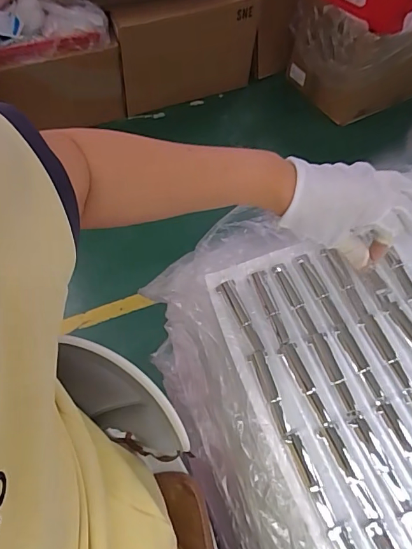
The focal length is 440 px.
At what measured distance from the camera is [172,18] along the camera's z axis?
133.7cm

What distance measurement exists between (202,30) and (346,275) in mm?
1238

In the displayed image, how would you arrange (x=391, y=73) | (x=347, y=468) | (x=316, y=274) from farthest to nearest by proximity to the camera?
1. (x=391, y=73)
2. (x=316, y=274)
3. (x=347, y=468)

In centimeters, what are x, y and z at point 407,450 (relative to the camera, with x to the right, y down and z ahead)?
(17.5, 15.4, 39.8)

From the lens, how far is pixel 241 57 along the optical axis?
156.1 centimetres

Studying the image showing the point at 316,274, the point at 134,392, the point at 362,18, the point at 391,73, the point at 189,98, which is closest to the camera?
the point at 134,392

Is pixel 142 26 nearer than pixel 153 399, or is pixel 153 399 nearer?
pixel 153 399

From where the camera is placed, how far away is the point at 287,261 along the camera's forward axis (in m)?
0.47

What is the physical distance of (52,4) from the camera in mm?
1241

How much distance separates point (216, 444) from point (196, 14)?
4.239 feet

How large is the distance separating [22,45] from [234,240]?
1.12 m

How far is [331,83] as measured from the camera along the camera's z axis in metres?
1.49

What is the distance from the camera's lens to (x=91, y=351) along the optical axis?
0.32m

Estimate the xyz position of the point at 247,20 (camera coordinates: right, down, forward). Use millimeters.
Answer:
(130, -829, 1449)

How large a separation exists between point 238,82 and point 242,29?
21.4cm

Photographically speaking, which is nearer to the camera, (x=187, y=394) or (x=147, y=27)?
(x=187, y=394)

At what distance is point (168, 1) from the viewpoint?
4.290ft

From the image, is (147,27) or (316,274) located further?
(147,27)

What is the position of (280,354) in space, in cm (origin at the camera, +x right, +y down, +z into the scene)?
(7.0, 7.7, 42.6)

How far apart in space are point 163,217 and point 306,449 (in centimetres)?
24.9

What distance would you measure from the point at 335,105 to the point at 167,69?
59.5cm

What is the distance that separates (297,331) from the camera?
0.44 m

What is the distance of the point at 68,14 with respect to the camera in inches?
48.59
